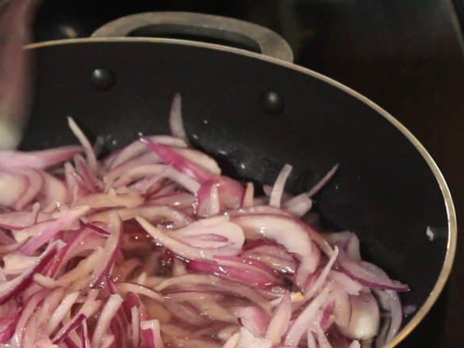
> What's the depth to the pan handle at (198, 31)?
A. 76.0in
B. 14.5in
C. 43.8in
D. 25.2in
D.
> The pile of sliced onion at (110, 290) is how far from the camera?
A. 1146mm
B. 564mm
B.
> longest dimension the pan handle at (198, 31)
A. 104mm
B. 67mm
A.
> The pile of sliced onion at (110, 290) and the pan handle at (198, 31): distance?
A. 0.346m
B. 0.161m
B.
